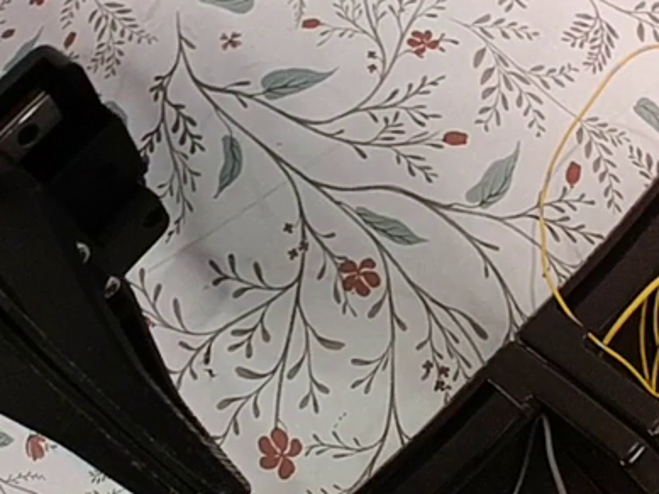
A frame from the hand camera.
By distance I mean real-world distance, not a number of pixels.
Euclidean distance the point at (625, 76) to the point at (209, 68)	0.19m
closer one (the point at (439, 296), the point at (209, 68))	the point at (439, 296)
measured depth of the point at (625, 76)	0.22m
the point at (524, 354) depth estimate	0.17m
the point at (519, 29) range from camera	0.24m
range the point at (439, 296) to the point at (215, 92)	0.13m
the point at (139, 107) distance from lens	0.25m
